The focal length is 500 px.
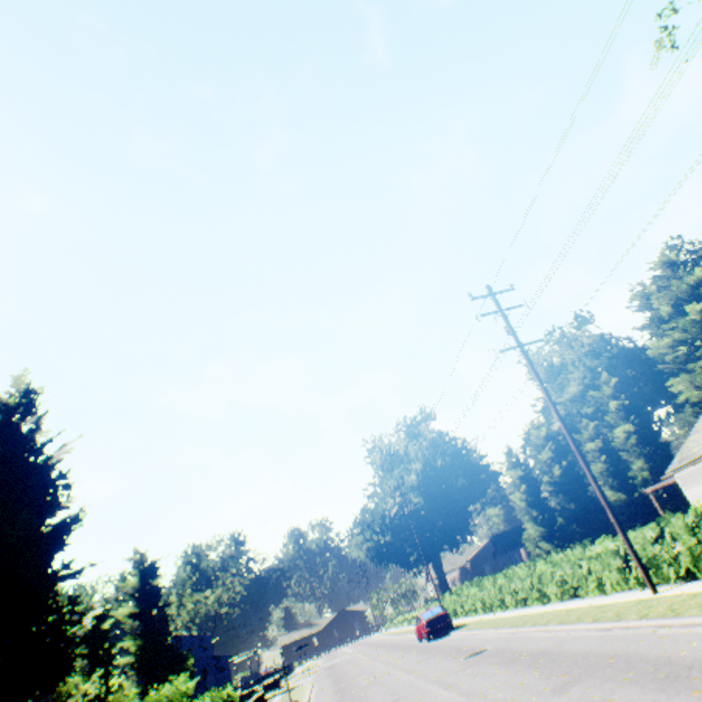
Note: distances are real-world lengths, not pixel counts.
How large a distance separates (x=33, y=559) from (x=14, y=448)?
2.65 metres

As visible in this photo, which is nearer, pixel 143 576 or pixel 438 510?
pixel 143 576

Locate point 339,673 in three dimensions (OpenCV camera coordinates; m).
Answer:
(-0.55, 22.68, 37.59)

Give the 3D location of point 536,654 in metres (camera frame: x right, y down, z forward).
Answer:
(5.28, 8.42, 14.31)

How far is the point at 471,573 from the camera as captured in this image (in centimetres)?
8072

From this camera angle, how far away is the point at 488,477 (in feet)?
248

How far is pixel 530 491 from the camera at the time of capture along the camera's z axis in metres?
49.3

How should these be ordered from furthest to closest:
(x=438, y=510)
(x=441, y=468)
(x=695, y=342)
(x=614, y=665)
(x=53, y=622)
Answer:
1. (x=441, y=468)
2. (x=438, y=510)
3. (x=695, y=342)
4. (x=53, y=622)
5. (x=614, y=665)

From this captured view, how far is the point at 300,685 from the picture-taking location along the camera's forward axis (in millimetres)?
40700

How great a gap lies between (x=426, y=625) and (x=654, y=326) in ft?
136

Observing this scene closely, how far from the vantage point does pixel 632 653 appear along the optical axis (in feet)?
33.8

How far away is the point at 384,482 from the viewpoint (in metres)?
70.5

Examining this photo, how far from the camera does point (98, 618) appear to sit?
66.5 meters

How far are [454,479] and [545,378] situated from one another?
21722mm

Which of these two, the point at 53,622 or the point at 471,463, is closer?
the point at 53,622

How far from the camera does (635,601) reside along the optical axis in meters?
15.1

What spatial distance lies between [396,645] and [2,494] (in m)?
37.2

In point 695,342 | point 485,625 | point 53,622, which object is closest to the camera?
point 53,622

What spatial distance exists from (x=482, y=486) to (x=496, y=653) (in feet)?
196

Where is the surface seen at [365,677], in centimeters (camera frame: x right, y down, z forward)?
(96, 1658, 2700)

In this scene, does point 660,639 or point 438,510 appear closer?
point 660,639

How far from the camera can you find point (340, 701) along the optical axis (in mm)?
22121

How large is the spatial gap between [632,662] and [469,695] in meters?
4.75
